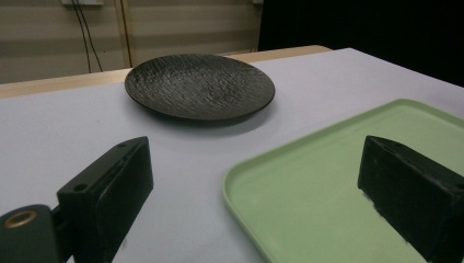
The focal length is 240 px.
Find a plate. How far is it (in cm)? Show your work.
Location: (199, 86)
Opposite edges: (125, 87), (274, 87)
Size in pixels = 274 - 125 = 149 px
Actual size ≈ 20.4 cm
Distance = focal length × actual size / size in pixels = 240 × 20.4 / 149 = 32.9 cm
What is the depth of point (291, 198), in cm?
20.7
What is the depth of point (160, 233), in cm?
17.1
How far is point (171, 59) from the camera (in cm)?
39.7
